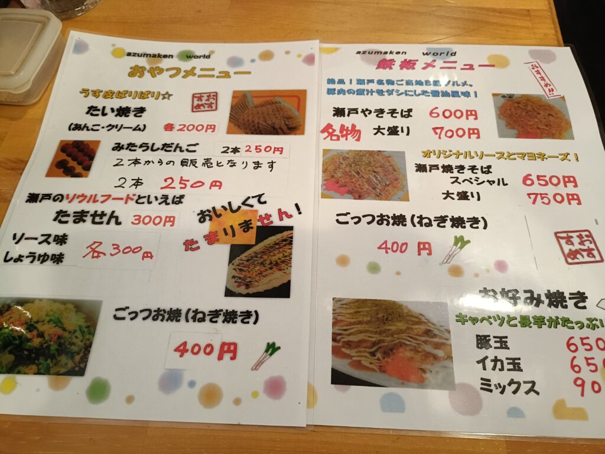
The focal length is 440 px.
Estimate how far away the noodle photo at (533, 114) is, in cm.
33.5
